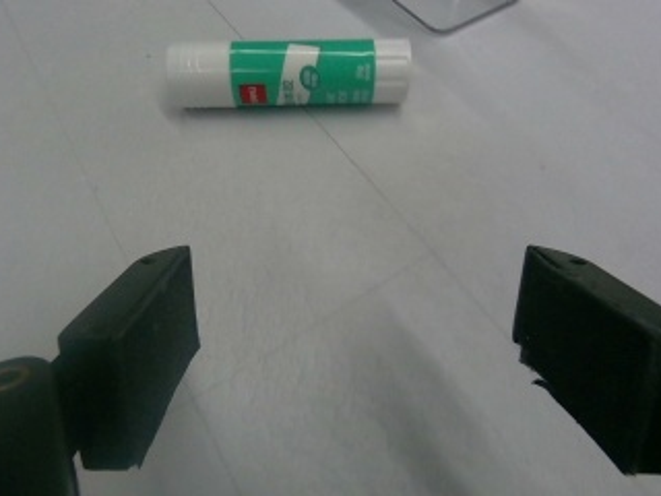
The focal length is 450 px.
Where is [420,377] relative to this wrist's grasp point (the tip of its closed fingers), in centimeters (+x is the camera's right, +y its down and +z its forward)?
(2.3, 3.3, 2.7)

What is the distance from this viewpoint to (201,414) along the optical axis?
0.133 meters

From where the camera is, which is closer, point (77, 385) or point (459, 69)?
point (77, 385)

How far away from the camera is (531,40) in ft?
0.709

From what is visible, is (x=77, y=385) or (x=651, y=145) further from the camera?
(x=651, y=145)

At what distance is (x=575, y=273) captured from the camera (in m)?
0.085

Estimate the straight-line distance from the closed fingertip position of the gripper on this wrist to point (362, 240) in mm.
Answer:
50

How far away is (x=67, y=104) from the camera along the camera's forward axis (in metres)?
0.193

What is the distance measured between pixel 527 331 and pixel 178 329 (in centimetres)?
7.2

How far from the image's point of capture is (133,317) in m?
0.068

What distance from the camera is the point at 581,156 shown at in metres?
0.182

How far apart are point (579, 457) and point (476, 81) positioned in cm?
15.2

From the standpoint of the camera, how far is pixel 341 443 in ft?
0.427

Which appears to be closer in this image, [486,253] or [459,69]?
[486,253]

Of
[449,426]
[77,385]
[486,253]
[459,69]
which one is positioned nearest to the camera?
[77,385]

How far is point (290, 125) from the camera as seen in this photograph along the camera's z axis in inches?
7.38

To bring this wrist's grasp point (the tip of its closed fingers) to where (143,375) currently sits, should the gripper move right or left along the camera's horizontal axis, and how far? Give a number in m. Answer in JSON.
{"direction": "left", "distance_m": 0.035}

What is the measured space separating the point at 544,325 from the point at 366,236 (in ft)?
0.265

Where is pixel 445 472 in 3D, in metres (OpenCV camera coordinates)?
(0.032, 0.063, 0.127)

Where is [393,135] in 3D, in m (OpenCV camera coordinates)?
(0.026, -0.046, 0.186)

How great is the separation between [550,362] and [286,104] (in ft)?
0.460

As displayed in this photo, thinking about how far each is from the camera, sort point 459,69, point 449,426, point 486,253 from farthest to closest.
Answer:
point 459,69
point 486,253
point 449,426

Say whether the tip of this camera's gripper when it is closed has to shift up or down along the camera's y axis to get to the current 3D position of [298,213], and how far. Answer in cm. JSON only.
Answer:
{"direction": "up", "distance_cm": 1.9}

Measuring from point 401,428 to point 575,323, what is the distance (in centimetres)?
6.8

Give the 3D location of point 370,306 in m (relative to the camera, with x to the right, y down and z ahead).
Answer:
(0.013, 0.020, 0.150)

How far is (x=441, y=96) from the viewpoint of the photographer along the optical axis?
0.197 metres

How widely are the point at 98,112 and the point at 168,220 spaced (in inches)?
2.69
